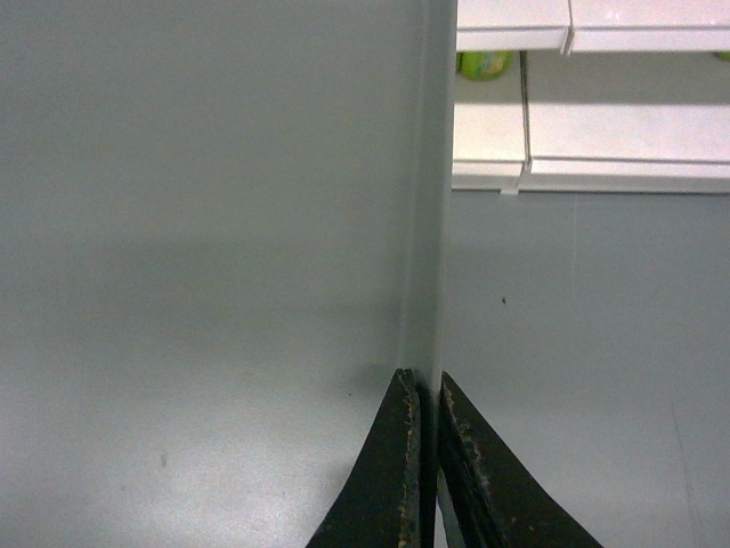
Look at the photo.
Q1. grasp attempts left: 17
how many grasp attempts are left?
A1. There are 17 grasp attempts left.

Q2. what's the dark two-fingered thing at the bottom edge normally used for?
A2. gripping and picking up objects

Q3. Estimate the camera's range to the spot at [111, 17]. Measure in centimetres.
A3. 16.1 cm

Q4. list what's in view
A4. gripper fingers, grey panel, grey surface, white shelving, green item

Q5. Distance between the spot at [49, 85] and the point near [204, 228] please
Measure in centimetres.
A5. 8.6 cm

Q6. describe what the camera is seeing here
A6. Dark gripper fingers are closed around the edge of a smooth grey panel, with a grey surface beside it and white shelving holding something green at the top right.

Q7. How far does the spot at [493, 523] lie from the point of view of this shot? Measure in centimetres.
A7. 6.1 cm

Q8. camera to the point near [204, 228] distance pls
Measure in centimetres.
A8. 12.3 cm

